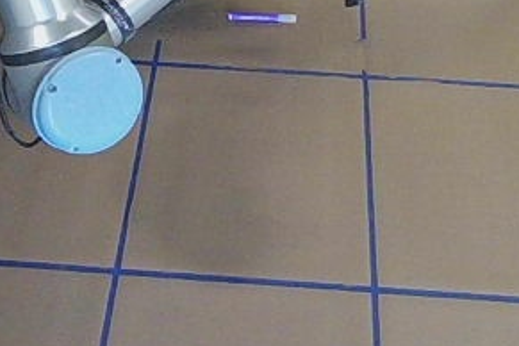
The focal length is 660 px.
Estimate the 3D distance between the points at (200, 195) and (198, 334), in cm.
22.6
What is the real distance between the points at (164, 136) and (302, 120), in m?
0.246
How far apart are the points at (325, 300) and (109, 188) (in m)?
0.397
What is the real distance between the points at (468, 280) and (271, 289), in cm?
30.3
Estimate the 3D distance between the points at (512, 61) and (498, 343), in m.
0.538
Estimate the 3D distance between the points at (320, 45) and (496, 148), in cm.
37.2
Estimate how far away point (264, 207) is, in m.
1.085
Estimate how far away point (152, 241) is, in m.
1.051
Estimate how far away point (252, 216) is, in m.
1.073
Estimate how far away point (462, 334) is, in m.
0.971
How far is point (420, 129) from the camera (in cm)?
117.5
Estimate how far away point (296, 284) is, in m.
1.010
